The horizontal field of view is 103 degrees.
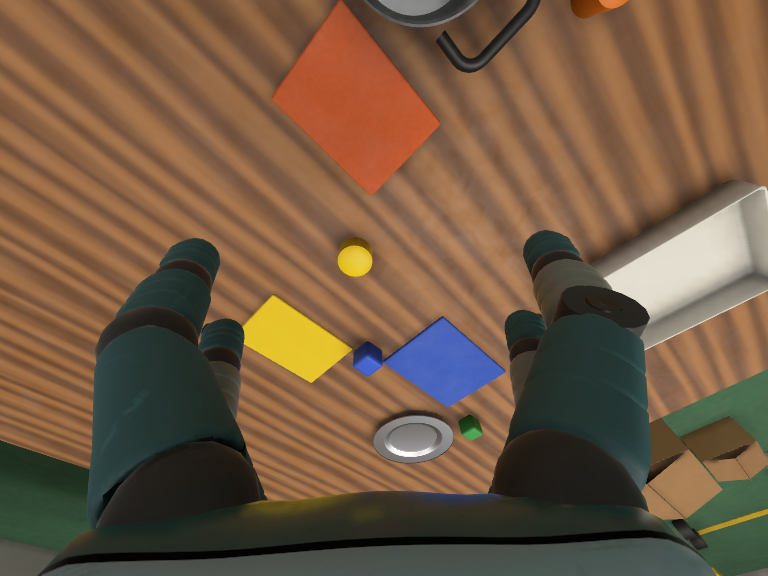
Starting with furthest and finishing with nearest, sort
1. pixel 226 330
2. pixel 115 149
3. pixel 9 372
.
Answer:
pixel 9 372 > pixel 115 149 > pixel 226 330

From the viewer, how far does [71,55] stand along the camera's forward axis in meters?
0.267

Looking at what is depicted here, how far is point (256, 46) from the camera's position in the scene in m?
0.269

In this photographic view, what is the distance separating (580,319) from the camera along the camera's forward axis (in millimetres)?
67

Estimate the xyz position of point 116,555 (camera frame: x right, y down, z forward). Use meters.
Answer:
(-0.025, 0.025, 0.029)

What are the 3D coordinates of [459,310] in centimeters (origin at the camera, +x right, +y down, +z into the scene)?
(10.5, 3.1, 42.8)

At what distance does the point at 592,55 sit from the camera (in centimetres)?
28.0

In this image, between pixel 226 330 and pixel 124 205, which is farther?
pixel 124 205

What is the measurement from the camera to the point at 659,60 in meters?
0.284

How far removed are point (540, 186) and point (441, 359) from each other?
0.884 ft

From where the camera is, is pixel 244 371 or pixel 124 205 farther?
pixel 244 371

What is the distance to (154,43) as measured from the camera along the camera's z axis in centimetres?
26.5

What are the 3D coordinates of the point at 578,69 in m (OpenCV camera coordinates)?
(0.181, -0.203, 0.286)

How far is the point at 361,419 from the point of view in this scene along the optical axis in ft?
1.798

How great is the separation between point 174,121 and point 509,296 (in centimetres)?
42.8

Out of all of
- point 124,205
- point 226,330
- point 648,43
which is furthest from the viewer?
point 124,205

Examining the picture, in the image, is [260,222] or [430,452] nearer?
[260,222]

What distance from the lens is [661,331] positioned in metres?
0.432

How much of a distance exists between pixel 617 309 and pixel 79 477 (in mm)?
3131

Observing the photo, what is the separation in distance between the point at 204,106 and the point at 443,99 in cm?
22.7

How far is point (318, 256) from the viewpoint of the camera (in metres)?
0.377

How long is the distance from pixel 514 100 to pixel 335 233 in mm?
227

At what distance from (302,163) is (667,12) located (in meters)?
0.352
